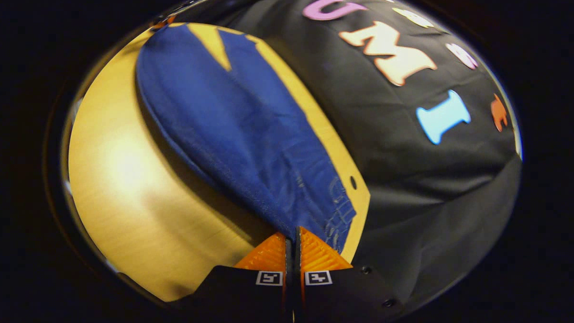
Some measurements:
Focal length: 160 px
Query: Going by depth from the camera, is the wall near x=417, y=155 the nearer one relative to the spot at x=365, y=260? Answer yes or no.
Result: yes
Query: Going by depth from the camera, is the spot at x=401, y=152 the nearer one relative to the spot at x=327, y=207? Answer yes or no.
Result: no
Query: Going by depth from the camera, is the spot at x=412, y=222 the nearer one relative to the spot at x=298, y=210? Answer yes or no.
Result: no
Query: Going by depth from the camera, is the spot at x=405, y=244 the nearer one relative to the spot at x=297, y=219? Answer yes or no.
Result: no
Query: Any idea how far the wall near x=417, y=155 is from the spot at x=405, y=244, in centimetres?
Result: about 47.6 centimetres
